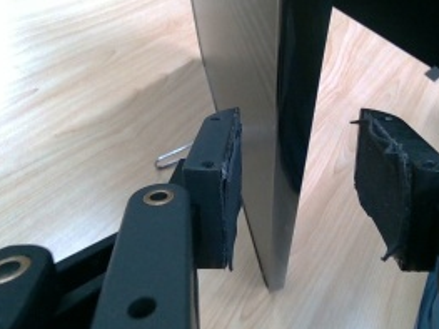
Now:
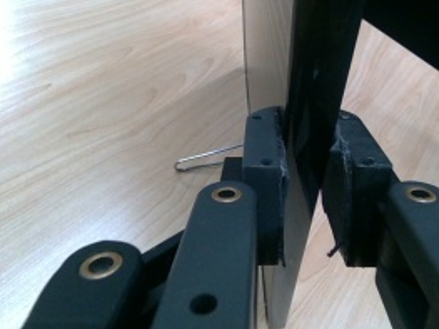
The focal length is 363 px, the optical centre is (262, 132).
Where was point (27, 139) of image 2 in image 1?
[17, 140]
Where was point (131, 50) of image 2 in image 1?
[114, 53]
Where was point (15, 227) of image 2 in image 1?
[9, 221]
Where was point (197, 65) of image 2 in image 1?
[179, 65]
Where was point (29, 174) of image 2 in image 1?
[20, 173]
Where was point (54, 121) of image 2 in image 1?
[42, 122]
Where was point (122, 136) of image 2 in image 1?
[107, 134]
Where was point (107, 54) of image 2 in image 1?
[91, 57]
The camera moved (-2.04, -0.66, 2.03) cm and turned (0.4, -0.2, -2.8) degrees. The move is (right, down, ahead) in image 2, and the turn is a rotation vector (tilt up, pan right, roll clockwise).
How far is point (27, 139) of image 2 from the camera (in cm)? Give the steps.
Same point in image 1: (17, 140)
Lens distortion: small
Without the rotation = (17, 140) rotated by (-0.4, 0.2, 2.8) degrees = (19, 131)
Shift in x = 19 - 27 = -8 px, too small to triangulate
Estimated depth ≈ 29.0 cm
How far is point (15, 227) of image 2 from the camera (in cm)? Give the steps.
Same point in image 1: (9, 221)
Lens distortion: small
Without the rotation = (9, 221) rotated by (-0.4, 0.2, 2.8) degrees = (6, 211)
Shift in y = 211 - 227 = -16 px
Pixels from centre = 211 - 132 = 79 px
Depth = (focal length · move down - pixels from centre · move ahead) / shift = (363 · (-0.66) - 79 · 2.03) / (-16) = (-239.58 - 160.37) / (-16) = -399.95 / (-16) = 25.0 cm
